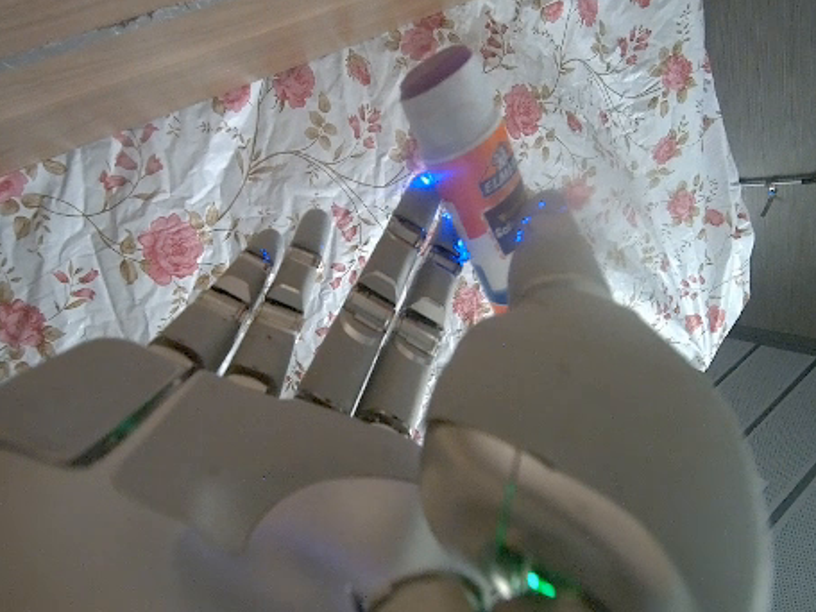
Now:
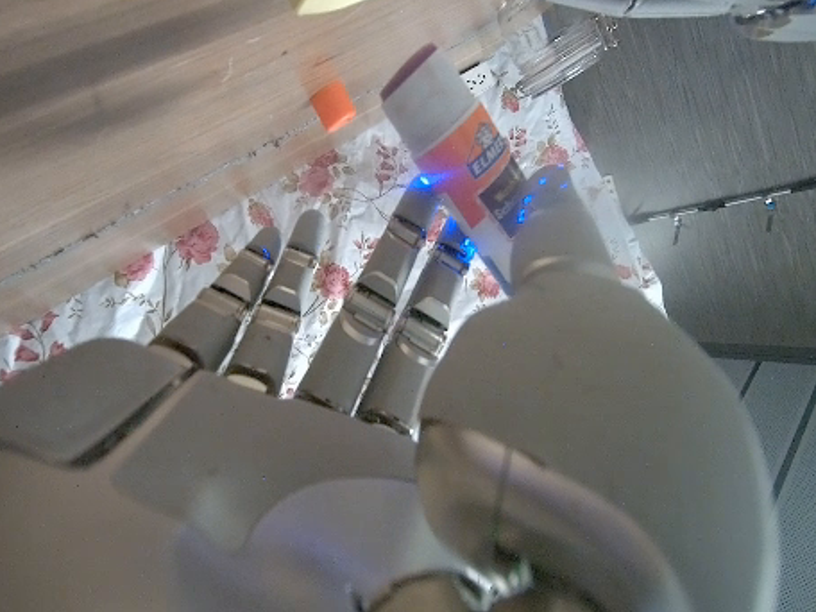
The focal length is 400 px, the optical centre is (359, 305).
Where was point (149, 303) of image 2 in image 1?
[241, 137]
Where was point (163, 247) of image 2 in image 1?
[260, 81]
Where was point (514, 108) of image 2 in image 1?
[644, 2]
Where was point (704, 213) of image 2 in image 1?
[806, 186]
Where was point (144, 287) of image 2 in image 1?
[237, 119]
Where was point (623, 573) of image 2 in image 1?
on the gripper
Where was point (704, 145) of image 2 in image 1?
out of view
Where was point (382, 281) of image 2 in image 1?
moved
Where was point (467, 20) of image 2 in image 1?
out of view
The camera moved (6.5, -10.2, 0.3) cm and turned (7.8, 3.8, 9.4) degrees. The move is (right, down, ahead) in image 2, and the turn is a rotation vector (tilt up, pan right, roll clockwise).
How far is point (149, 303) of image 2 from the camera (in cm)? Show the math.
Match in image 1: (241, 137)
Lens distortion: small, but non-square pixels can throw off triangulation
Depth: about 55.1 cm
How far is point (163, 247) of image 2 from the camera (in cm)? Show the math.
Match in image 1: (260, 81)
Lens distortion: small, but non-square pixels can throw off triangulation
Depth: about 56.0 cm
